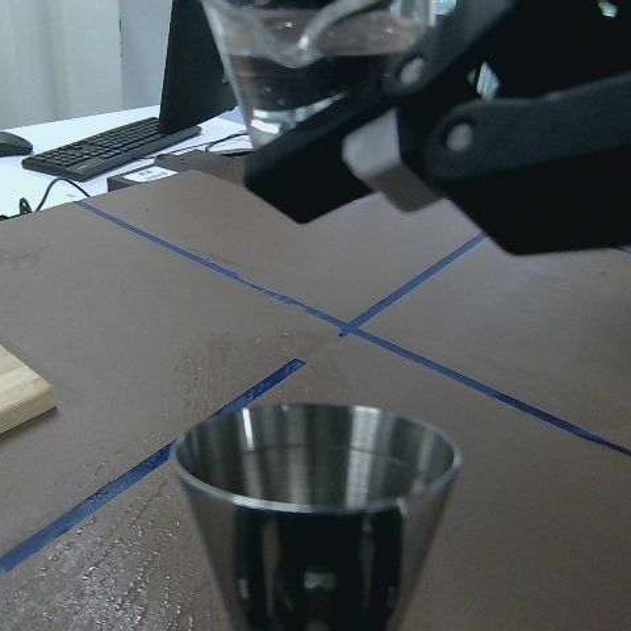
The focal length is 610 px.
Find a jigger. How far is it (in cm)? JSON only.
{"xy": [272, 512], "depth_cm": 8.9}
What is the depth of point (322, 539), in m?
0.090
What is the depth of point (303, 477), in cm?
13.9
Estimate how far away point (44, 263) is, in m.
0.601
